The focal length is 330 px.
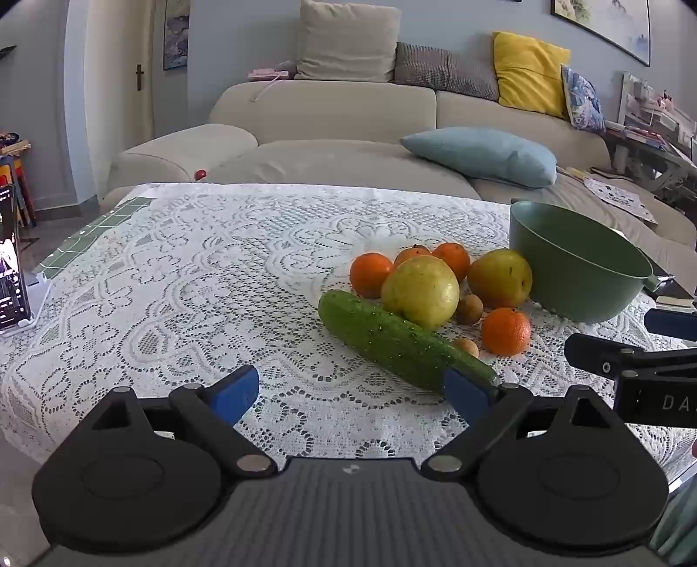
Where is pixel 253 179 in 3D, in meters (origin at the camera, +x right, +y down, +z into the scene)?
(-0.226, -0.261, 0.711)

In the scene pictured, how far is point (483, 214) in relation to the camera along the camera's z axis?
1.847 ft

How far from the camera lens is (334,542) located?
0.040 metres

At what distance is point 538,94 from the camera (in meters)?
1.123

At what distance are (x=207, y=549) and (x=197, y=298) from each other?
29.9 cm

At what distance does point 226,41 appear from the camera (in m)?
1.179

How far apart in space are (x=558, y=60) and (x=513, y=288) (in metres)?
1.612

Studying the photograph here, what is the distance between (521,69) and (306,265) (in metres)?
1.491

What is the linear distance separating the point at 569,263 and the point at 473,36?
60.43 inches

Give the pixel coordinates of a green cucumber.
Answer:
(391, 335)

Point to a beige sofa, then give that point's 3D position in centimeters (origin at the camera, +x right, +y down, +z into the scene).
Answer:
(331,118), at (-7.7, -71.5, 121.4)

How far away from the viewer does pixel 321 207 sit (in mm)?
529

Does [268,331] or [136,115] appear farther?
[136,115]

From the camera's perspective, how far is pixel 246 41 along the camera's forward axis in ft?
3.889

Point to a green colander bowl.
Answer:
[579, 271]

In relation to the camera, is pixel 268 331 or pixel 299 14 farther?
pixel 299 14

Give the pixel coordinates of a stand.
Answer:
[38, 296]

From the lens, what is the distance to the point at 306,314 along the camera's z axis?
295 millimetres

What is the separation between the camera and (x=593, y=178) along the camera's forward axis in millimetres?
949

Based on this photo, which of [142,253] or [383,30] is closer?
[142,253]

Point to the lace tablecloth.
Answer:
(196,283)

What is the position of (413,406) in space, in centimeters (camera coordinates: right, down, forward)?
(4.4, 8.0, 21.4)
